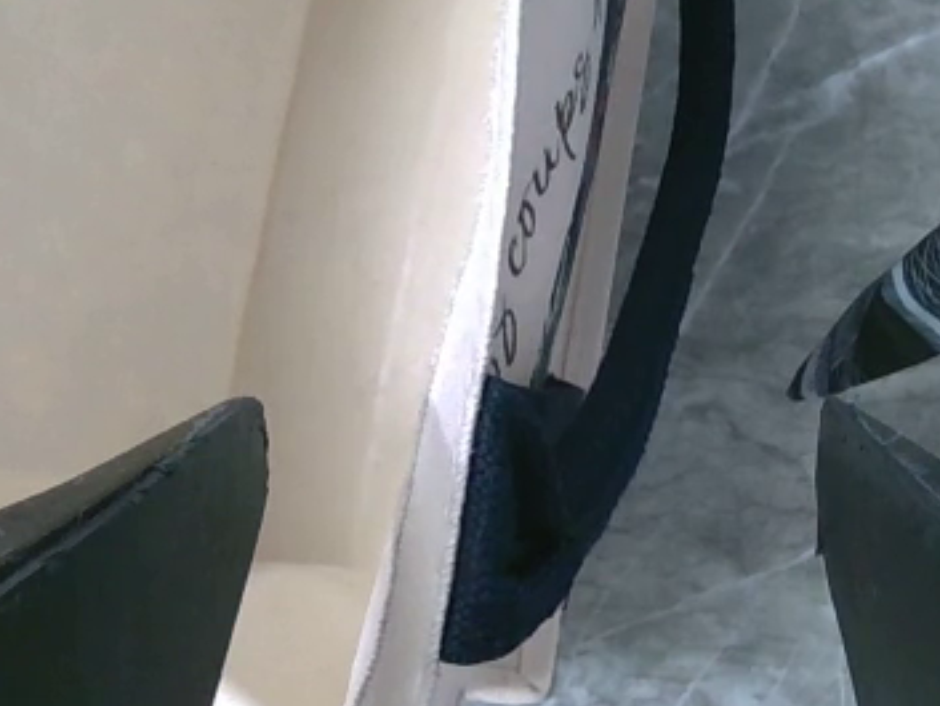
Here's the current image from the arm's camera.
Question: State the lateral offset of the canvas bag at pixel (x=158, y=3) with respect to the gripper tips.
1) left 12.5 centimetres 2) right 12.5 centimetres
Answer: 1

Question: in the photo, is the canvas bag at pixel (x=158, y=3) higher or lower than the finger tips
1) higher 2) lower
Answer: 1

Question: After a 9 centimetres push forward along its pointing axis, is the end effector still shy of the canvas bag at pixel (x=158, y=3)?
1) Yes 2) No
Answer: 1

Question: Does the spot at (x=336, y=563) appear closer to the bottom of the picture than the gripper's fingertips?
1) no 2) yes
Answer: 2

